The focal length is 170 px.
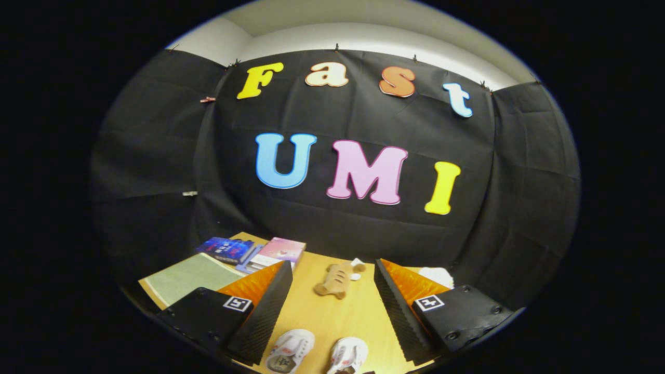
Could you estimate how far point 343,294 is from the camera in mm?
479

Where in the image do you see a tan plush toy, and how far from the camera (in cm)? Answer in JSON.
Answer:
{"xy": [336, 280], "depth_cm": 51.8}

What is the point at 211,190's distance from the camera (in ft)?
2.851

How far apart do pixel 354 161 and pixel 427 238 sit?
60.0cm

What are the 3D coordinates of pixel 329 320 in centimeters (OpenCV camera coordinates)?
(-2.2, 43.3, 36.8)

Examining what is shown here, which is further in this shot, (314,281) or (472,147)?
(472,147)

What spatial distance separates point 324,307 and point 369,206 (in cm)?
54.8

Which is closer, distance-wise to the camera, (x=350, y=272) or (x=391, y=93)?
(x=350, y=272)

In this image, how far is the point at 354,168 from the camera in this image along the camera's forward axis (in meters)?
0.788

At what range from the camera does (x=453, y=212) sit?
75.9 centimetres

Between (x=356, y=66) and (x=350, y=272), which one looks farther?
(x=356, y=66)

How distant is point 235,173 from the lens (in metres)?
0.869

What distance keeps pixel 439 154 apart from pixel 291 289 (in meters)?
0.956

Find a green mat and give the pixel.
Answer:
(181,278)

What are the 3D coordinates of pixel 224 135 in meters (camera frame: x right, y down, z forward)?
(-0.707, -0.418, 0.845)

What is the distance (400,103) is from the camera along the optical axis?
28.53 inches

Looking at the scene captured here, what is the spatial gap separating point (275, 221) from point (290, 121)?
0.619 m

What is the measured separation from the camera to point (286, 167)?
0.825 metres

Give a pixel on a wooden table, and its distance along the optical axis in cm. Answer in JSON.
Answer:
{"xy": [337, 317], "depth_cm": 38.5}

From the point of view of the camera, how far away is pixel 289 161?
819 mm
